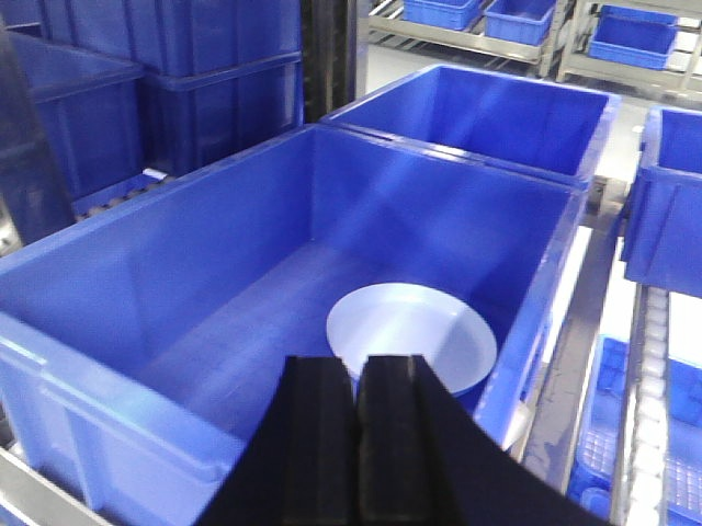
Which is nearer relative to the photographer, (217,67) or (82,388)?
(82,388)

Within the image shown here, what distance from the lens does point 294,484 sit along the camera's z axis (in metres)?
0.077

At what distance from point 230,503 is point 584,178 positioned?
2.000 feet

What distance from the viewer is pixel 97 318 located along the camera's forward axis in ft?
1.513

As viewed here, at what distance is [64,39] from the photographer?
863 millimetres

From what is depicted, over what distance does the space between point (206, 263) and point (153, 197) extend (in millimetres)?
107

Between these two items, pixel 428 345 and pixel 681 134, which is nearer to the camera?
pixel 428 345

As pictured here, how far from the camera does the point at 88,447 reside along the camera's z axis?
0.356 m

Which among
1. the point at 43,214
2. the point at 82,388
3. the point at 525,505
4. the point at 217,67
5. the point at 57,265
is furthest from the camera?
the point at 217,67

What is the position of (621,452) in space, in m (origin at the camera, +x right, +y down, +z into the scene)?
(0.243, 0.186, 0.495)

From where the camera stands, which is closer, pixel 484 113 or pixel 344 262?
pixel 344 262

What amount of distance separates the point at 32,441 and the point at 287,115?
0.727 metres

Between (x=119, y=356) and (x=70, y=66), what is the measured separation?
55.1 cm

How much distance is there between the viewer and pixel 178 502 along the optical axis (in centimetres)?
32.0

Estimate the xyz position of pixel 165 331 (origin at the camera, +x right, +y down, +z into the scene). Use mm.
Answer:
(-181, 85, 538)

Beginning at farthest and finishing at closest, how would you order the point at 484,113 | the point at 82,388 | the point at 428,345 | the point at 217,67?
1. the point at 484,113
2. the point at 217,67
3. the point at 428,345
4. the point at 82,388

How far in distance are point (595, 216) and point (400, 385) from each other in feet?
2.864

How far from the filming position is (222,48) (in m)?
0.836

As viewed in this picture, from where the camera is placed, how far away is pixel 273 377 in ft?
1.837

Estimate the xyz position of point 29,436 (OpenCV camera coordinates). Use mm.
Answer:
(-233, 140, 401)

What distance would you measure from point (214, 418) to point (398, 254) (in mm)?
311

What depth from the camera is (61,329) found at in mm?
436

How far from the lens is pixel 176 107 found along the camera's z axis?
801 mm
